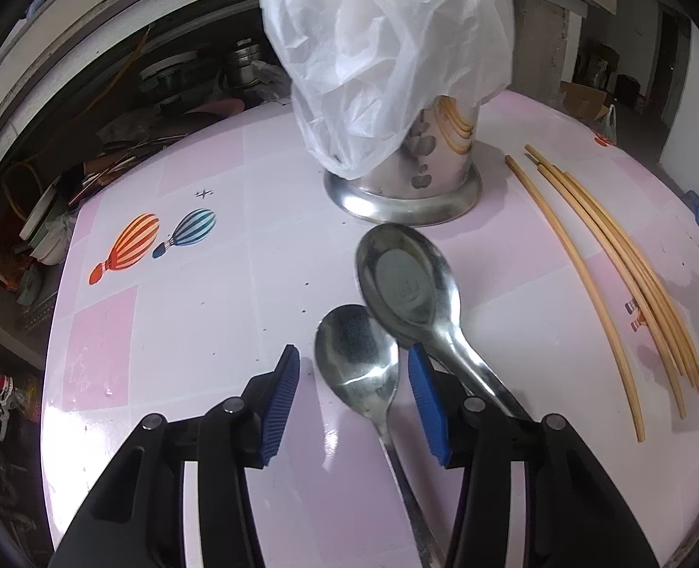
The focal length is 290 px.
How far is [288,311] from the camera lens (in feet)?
0.494

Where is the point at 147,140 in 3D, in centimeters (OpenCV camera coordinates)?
(-38.6, -27.1, 39.2)

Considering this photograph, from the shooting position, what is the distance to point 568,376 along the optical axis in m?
0.109

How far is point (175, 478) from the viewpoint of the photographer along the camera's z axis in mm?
53

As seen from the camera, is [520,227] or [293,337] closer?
[293,337]

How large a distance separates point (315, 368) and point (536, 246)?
0.153 meters

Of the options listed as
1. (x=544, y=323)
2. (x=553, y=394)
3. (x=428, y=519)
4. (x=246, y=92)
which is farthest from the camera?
(x=246, y=92)

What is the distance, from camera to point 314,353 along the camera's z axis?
0.416ft

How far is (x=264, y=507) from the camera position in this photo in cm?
9.5

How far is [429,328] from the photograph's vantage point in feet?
0.422

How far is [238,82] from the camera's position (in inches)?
20.69

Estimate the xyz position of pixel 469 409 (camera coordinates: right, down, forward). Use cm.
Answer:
(3.5, 3.7, 7.3)

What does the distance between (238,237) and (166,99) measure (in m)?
0.583

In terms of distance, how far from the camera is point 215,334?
5.81 inches

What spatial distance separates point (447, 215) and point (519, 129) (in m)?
0.193

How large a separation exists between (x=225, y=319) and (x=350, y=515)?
12.1 centimetres

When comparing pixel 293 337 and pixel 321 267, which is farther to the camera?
pixel 321 267

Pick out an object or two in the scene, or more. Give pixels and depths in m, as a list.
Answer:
- small steel spoon (357, 358): 0.120 m
- broad oval bowl (407, 287): 0.130 m
- pink-and-white checked desk (190, 311): 0.158 m
- crinkled white plastic bag (376, 66): 0.092 m
